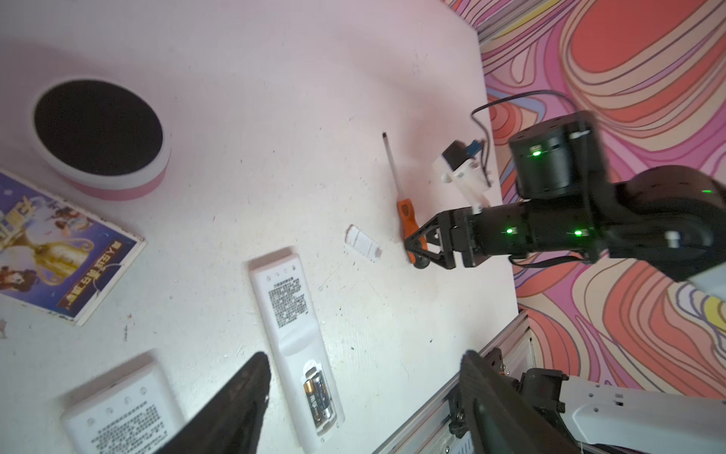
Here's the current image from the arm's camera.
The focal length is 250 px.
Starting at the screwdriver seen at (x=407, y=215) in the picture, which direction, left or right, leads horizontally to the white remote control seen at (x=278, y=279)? Left.
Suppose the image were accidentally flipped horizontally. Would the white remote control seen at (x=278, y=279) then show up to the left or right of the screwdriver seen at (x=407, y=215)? Right.
